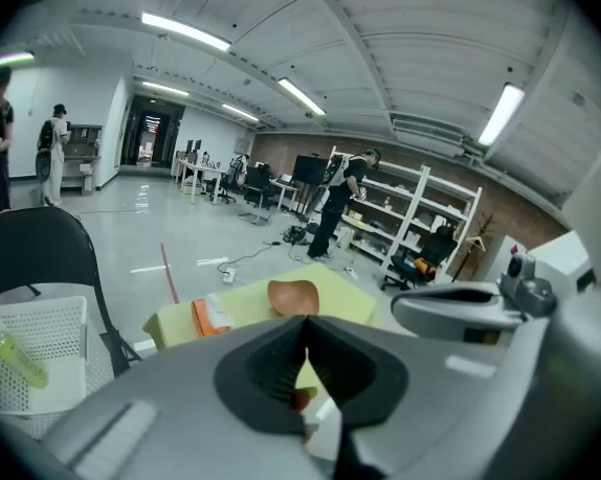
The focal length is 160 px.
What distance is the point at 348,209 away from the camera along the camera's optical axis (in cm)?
323.2

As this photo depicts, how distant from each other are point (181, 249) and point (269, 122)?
5.012 meters

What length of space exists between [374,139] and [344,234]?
2.405 m

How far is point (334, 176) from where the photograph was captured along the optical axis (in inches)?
63.29

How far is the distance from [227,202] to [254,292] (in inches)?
132.95

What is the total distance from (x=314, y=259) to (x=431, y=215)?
2517 millimetres

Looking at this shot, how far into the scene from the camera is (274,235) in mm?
2556

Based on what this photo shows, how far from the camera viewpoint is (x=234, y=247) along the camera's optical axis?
1.816 meters

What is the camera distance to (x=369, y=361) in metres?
0.059

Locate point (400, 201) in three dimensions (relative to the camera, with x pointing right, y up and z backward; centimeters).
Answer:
(206.8, 79.9, -288.1)

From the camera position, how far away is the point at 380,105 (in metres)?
1.916

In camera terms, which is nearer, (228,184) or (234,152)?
(228,184)

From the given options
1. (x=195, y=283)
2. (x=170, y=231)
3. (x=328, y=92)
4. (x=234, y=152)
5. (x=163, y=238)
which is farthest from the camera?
(x=234, y=152)

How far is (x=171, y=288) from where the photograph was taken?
38.12 inches

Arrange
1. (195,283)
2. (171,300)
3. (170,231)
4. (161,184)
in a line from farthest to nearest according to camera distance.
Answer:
(161,184), (170,231), (195,283), (171,300)

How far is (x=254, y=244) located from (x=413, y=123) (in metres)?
3.308

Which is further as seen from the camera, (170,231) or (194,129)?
(194,129)

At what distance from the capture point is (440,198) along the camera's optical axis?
2.427 metres

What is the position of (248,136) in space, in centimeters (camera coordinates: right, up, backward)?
(-195.0, 386.1, -508.7)

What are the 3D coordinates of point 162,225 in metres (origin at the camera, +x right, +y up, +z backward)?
(-1.793, 0.182, -1.675)

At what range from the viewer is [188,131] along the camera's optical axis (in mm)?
3830

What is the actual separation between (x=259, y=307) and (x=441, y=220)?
10.173 ft

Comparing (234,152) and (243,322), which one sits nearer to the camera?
(243,322)
